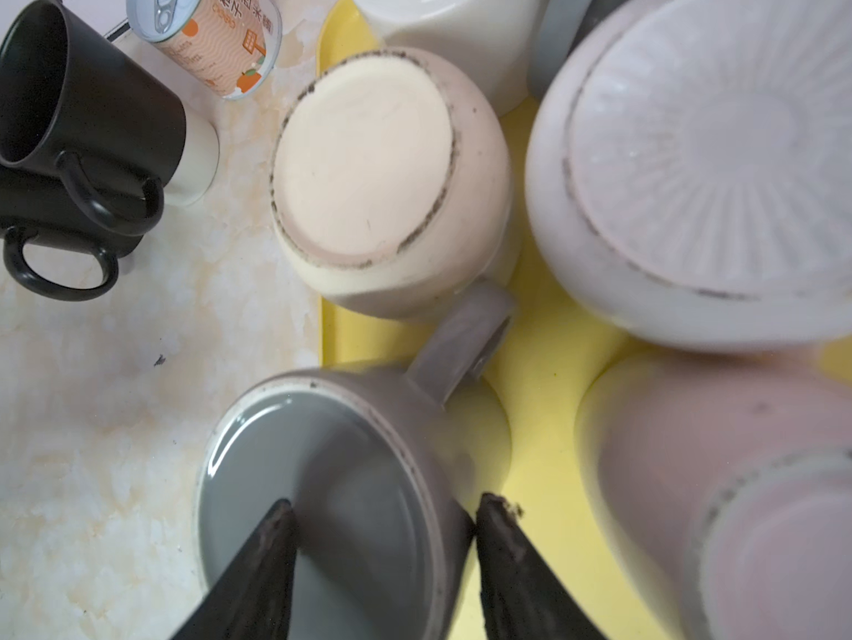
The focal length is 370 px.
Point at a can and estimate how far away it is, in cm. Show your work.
Location: (217, 39)
Edges: (149, 43), (281, 43)
Size in pixels = 281 − 149 = 132 px
Real size ≈ 8.2 cm
Distance = focal length × real size / size in pixels = 370 × 8.2 / 132 = 23.0 cm
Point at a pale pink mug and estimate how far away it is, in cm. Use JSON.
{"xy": [673, 448], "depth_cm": 8.5}
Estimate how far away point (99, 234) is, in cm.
28.9
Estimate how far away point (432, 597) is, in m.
0.077
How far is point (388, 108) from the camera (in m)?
0.114
